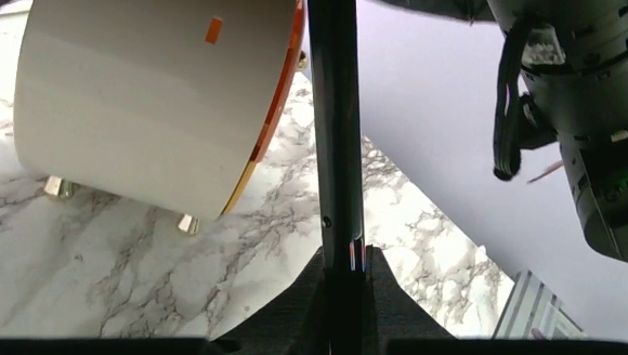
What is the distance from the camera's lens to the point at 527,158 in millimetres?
669

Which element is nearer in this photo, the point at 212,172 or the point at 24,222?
the point at 212,172

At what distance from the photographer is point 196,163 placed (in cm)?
39.8

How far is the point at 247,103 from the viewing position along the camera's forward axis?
0.371m

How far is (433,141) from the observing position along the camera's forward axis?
74.6 cm

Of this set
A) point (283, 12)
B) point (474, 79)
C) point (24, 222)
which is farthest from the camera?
point (474, 79)

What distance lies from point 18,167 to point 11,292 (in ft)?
0.432

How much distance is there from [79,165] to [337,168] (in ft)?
1.187

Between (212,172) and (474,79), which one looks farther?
(474,79)

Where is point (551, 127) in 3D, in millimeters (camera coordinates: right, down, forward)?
(107, -23, 200)

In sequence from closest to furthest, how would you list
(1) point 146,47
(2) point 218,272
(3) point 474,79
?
(1) point 146,47, (2) point 218,272, (3) point 474,79

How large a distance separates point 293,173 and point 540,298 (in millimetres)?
460

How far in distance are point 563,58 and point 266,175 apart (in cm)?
50.0

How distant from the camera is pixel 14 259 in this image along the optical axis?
1.454ft

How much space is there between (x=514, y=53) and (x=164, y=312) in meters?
0.414

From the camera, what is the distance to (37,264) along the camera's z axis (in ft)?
1.471

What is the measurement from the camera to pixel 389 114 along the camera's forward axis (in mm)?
769

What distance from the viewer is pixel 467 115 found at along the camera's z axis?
695 mm

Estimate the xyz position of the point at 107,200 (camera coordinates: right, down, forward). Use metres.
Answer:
(-0.211, 0.025, 0.514)

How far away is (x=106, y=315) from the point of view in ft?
1.463

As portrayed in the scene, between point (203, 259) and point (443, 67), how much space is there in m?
0.432

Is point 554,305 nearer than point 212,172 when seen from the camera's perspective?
No

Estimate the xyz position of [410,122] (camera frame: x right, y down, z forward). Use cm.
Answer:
(15.9, -8.9, 75.3)
